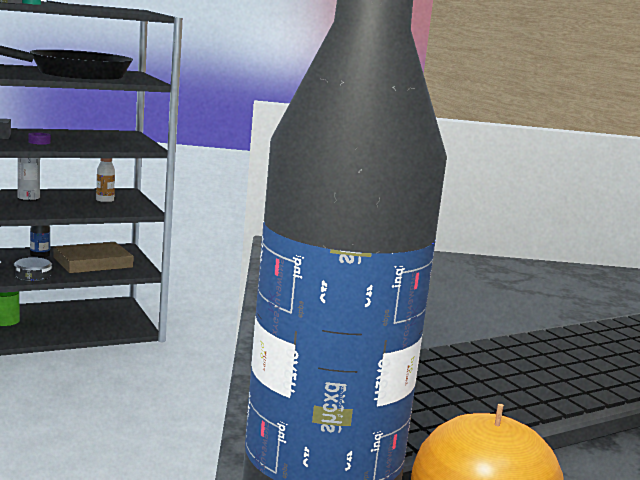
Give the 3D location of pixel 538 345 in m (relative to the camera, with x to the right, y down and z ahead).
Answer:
(0.160, 0.077, 0.628)

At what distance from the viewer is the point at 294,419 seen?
1.205ft

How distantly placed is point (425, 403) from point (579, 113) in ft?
13.290

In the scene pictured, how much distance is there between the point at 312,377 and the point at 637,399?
292 millimetres

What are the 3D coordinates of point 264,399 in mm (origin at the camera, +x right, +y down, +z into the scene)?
(-24, 70, 377)

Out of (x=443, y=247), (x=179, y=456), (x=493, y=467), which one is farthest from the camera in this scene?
(x=179, y=456)

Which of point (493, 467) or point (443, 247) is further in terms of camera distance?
point (443, 247)

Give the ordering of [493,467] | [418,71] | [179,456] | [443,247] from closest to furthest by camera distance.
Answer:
[418,71] → [493,467] → [443,247] → [179,456]

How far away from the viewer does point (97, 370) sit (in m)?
2.003

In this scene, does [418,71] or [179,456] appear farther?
[179,456]

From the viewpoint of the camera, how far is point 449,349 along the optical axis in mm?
604

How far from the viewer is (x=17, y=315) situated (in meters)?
2.179

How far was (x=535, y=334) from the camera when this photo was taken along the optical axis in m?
0.649

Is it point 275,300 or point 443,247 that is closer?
point 275,300

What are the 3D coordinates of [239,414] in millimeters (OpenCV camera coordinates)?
(-49, 105, 518)

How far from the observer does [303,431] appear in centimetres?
36.7

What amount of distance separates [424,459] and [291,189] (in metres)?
0.143

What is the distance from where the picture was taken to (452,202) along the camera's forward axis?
891mm

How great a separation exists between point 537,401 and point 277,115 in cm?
43.3

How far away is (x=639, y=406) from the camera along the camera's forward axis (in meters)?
0.552

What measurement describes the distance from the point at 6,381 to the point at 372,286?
173.9 centimetres

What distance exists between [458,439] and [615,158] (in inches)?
22.73

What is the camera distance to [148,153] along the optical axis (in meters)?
2.044
